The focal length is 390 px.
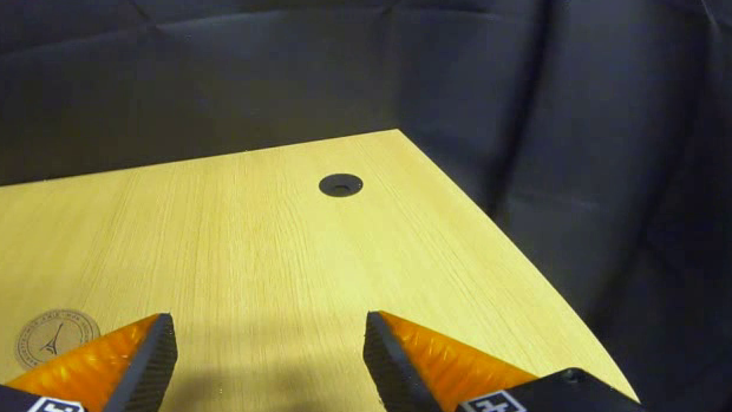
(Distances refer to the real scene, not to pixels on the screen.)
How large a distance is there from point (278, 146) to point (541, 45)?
45.6cm

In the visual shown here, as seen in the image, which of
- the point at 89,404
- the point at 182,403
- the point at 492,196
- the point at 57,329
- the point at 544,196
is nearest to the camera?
the point at 89,404

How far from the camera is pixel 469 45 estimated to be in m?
0.511

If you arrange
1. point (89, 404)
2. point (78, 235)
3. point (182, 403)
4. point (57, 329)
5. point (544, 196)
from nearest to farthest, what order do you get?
point (89, 404), point (182, 403), point (57, 329), point (78, 235), point (544, 196)

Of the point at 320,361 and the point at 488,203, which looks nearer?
the point at 320,361

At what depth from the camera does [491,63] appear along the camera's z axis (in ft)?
1.773

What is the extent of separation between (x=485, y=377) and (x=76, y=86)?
0.527 metres

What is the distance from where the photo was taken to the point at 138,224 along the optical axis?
1.211 feet

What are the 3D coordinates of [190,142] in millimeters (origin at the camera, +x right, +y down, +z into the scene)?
(-245, -100, 486)

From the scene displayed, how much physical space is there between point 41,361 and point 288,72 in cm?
46.5

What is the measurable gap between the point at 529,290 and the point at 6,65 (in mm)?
658

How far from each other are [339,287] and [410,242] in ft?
0.301

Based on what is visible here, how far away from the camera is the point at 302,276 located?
0.325m

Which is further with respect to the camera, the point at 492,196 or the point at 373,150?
the point at 492,196

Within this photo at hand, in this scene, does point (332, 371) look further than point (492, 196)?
No

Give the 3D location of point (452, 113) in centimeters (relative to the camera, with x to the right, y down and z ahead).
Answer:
(14.4, -15.8, 58.1)

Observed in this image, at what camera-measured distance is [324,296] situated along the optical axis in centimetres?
30.7

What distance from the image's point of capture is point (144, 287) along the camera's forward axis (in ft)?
0.958

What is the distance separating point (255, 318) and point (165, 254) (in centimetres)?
13.0

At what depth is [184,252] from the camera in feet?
1.117

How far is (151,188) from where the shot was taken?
43.6 centimetres

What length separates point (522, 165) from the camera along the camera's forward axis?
0.589 meters

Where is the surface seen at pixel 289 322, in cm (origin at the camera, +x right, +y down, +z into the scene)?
(-5.3, 10.4, 28.0)
